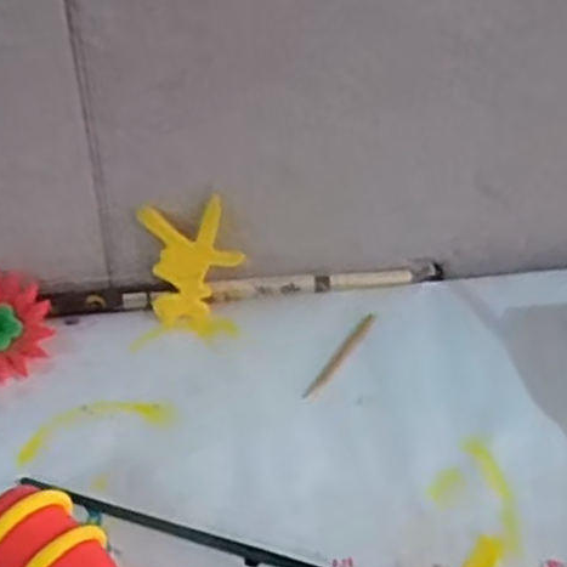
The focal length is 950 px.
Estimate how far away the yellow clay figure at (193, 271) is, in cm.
40.2
